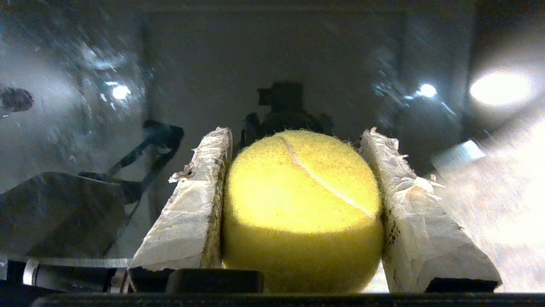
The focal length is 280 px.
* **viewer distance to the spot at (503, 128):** 16.8 centimeters
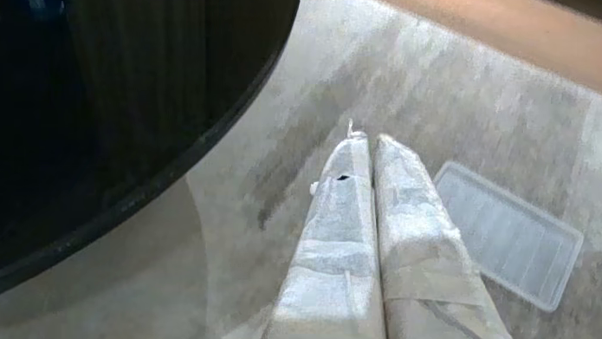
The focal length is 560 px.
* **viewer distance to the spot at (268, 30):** 50.6 centimeters
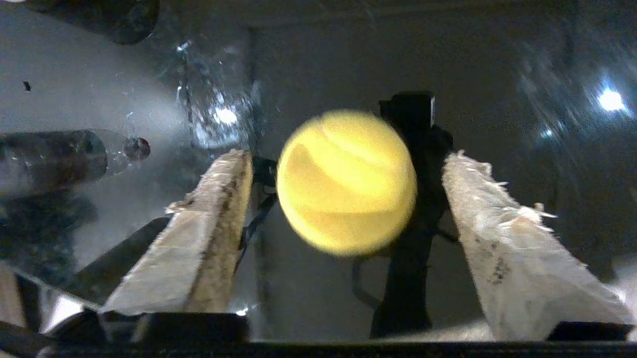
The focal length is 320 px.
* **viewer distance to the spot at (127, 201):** 24.4 centimeters
